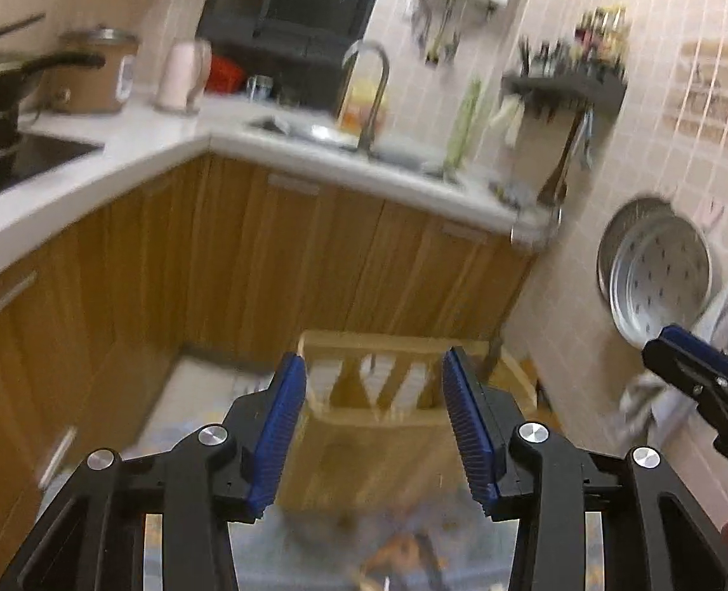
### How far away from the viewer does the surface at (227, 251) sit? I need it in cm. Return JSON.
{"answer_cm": 110.6}

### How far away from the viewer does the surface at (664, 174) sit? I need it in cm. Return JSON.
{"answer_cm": 64.0}

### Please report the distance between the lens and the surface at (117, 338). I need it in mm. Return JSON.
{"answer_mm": 722}

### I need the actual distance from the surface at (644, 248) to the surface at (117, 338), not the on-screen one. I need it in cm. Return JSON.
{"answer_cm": 114.5}

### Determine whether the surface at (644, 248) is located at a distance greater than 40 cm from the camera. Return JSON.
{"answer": true}

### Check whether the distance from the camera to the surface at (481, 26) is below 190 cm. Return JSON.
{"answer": true}

